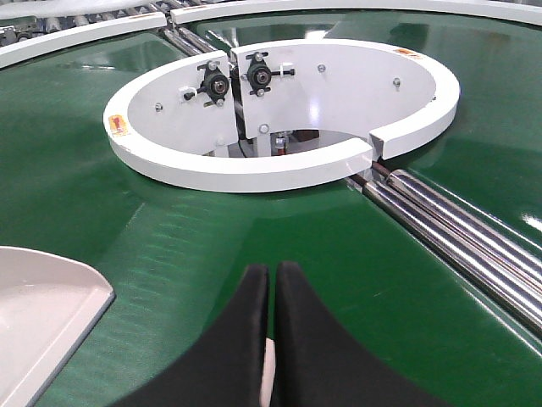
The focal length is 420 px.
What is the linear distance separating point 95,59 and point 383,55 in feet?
2.467

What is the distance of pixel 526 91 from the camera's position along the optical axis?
79.6cm

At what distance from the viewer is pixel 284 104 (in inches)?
42.67

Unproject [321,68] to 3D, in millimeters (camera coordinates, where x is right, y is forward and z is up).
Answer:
(121, 1027, 298)

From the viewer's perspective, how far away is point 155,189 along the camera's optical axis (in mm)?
591

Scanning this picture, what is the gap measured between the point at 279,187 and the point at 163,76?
468mm

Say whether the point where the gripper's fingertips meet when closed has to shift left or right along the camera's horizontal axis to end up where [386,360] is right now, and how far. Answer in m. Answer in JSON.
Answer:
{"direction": "right", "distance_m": 0.097}

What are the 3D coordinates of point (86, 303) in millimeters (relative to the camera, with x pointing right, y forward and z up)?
(-187, 427, -115)

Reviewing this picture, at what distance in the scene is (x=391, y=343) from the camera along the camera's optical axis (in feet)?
1.217

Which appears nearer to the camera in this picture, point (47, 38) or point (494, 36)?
point (494, 36)

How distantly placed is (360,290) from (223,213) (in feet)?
0.659

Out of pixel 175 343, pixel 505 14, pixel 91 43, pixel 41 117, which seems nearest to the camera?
pixel 175 343

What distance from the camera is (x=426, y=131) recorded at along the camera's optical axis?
0.627 m

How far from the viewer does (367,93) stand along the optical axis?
38.85 inches

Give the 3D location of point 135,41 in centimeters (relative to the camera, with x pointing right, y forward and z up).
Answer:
(-41.4, 127.8, 45.1)

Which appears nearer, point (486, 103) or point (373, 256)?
point (373, 256)

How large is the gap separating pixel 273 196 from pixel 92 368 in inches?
11.31

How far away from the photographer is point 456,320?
386 mm

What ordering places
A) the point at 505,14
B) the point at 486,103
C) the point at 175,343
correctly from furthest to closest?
the point at 505,14
the point at 486,103
the point at 175,343

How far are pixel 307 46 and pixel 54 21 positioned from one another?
126.1 cm

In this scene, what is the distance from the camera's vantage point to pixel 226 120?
104.7cm

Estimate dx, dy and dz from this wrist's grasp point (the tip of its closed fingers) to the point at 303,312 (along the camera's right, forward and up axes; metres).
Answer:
(0.007, -0.025, 0.002)

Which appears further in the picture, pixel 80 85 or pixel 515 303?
pixel 80 85

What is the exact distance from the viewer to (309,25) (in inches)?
52.18

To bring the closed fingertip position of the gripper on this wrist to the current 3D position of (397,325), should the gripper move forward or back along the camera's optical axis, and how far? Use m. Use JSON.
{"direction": "forward", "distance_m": 0.266}

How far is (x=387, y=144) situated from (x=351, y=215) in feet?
0.452

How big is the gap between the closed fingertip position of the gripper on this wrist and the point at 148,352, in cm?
30.7
